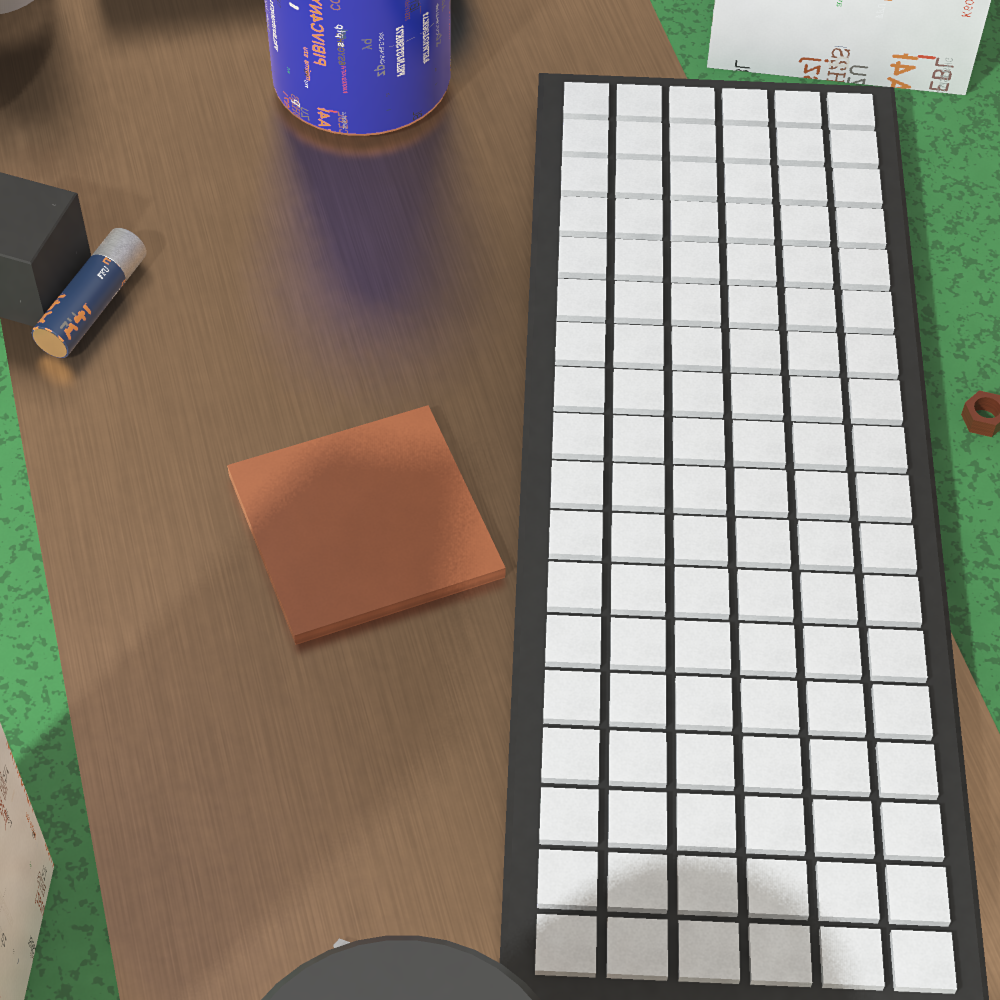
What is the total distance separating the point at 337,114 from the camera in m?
0.724

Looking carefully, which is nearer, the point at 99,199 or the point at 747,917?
the point at 747,917

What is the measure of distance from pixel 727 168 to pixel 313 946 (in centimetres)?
31.1

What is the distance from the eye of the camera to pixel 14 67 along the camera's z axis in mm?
756

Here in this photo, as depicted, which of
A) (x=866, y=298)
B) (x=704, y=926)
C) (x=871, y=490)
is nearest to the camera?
(x=704, y=926)

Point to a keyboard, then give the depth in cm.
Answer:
[730,563], 61.3 cm

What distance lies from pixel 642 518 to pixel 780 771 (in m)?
0.094

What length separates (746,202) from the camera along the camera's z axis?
0.701 metres

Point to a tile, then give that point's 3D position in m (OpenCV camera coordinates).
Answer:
(364, 524), at (-0.042, 0.008, 0.630)

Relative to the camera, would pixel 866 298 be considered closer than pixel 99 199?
Yes

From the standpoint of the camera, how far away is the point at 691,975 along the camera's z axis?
0.533 metres

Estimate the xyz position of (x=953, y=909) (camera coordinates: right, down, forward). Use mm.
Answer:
(123, 111, 548)

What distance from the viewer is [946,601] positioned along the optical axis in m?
0.608

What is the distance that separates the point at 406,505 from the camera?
2.082 feet

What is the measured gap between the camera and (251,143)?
0.734 meters

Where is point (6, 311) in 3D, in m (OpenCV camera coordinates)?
(-0.166, -0.063, 0.680)

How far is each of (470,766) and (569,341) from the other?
151 millimetres

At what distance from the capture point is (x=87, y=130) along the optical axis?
2.417ft

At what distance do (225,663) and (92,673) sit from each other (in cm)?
4.0
